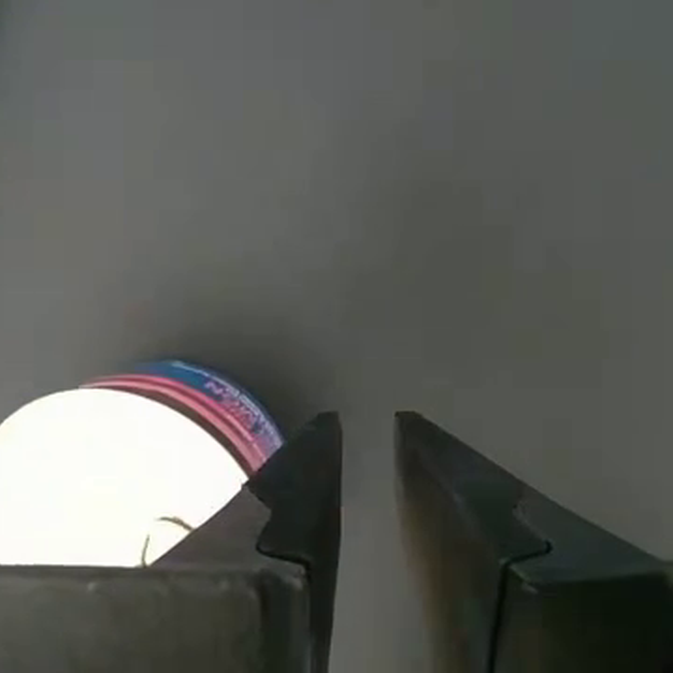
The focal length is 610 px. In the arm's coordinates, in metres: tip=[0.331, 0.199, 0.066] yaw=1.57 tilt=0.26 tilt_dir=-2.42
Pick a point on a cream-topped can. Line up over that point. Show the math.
Cream-topped can: at (109, 488)
Spot straight below the gripper: (383, 371)
Offset right in the image ≈ -0.067 m
Offset up in the image ≈ -0.025 m
Image right, in the arm's axes = (cos(yaw), sin(yaw)) = (cos(1.57), sin(1.57)) = (0.001, 1.000)
Image up, in the arm's axes = (-sin(yaw), cos(yaw)) = (-1.000, 0.001)
Move = offset right × image right + offset up × image up = -0.067 × (0.001, 1.000) + (-0.025) × (-1.000, 0.001) = (0.025, -0.067) m
New position = tip + move = (0.331, 0.199) + (0.025, -0.067) = (0.356, 0.132) m
Length of the move = √(0.025² + (-0.067)²) = 0.072 m
Lined up before the move (within 0.02 m)? 0.072 ≥ 0.02, so no
